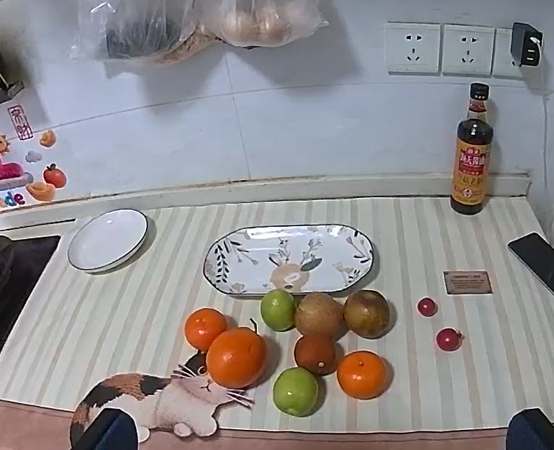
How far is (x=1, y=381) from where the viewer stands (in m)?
0.634

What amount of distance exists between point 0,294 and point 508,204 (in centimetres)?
104.1

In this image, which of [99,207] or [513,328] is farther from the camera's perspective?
[99,207]

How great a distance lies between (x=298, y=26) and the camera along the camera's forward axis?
0.579 m

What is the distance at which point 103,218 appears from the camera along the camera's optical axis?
2.935 ft

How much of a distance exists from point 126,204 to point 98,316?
290 millimetres

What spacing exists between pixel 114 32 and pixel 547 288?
763 mm

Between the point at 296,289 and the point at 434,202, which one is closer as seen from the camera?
the point at 296,289

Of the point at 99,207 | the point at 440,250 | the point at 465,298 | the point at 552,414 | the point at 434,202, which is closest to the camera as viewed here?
the point at 552,414

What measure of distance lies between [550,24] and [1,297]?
113.9 cm

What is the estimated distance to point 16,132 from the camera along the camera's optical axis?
0.839 metres

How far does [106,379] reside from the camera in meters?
0.612

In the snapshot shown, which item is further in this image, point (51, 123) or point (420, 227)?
point (51, 123)

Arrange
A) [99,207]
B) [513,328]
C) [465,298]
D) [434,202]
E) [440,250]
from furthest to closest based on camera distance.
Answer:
[99,207], [434,202], [440,250], [465,298], [513,328]

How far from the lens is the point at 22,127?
83.0 centimetres

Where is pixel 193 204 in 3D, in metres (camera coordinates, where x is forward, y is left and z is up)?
(0.915, 0.172, 0.044)

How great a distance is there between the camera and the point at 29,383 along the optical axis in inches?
24.62

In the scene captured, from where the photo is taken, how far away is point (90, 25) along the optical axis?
1.828 feet

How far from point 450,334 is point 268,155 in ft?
1.522

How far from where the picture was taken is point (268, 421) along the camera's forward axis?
52.6cm

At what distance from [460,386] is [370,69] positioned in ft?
1.671

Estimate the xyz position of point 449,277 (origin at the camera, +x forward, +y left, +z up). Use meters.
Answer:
(0.662, -0.271, -0.079)

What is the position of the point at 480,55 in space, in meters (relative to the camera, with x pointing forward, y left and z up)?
(0.641, -0.324, 0.290)
